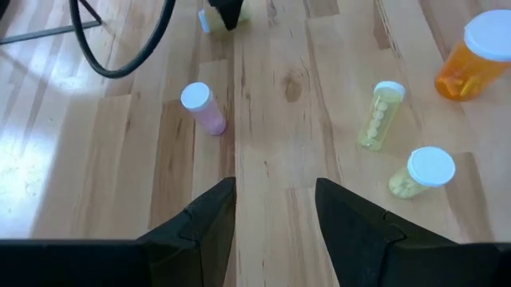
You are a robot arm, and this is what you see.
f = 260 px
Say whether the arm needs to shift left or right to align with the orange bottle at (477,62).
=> Right
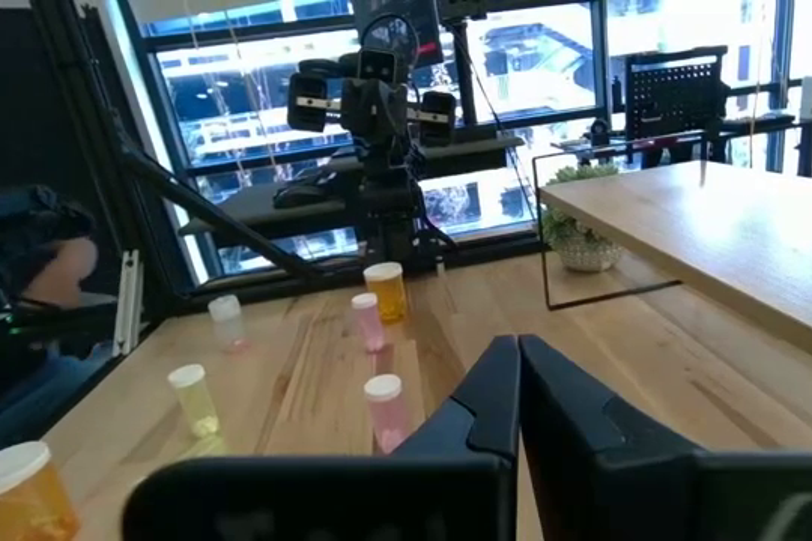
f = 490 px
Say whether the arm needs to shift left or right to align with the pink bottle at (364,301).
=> Left
